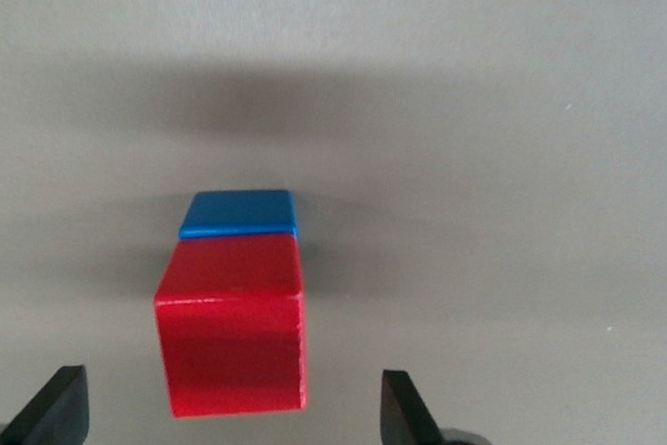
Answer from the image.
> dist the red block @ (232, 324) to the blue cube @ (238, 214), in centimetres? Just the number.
6.6
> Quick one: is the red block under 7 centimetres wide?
yes
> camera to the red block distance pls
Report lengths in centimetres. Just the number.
16.2
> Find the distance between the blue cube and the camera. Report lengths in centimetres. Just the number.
21.9
